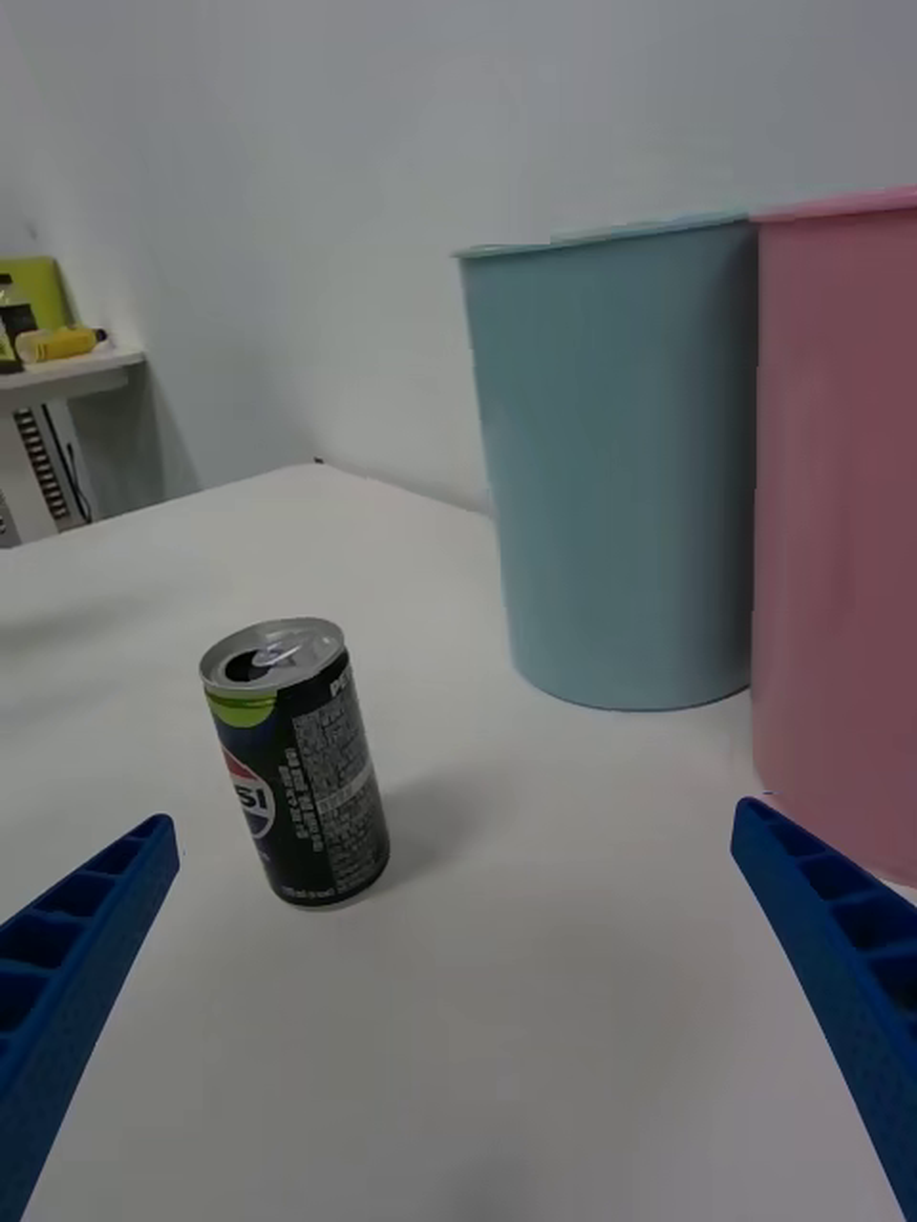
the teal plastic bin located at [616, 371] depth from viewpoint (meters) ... 0.31
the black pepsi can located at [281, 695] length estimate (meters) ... 0.11
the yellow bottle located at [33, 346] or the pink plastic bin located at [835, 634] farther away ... yellow bottle
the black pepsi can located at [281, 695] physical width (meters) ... 0.05
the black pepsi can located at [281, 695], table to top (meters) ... 0.10
